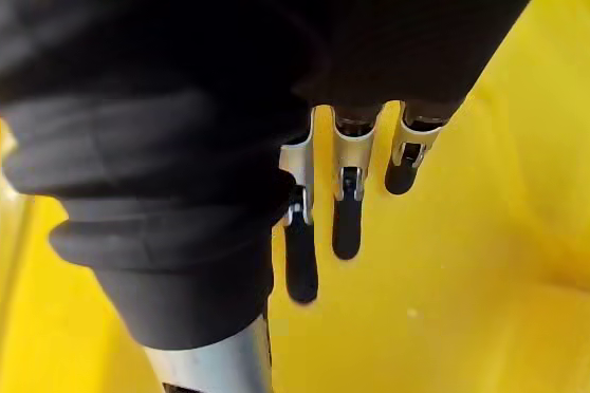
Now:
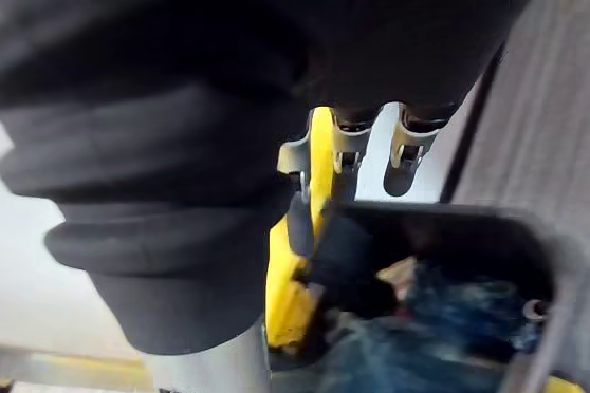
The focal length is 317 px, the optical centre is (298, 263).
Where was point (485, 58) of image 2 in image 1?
on the gripper
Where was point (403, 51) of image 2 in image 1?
on the gripper
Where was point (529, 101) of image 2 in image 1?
out of view
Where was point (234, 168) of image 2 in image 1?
on the gripper
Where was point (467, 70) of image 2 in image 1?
on the gripper
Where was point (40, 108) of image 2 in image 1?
on the gripper
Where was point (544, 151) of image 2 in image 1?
out of view
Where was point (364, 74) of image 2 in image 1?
on the gripper
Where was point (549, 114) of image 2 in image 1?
out of view
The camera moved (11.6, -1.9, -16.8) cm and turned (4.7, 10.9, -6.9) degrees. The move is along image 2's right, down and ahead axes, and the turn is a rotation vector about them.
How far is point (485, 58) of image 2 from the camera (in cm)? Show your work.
Same point in image 1: it moves with the camera, so can't triangulate
Depth by eye ≈ 7.3 cm
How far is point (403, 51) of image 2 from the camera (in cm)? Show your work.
Same point in image 1: it moves with the camera, so can't triangulate
Depth by eye ≈ 5.9 cm
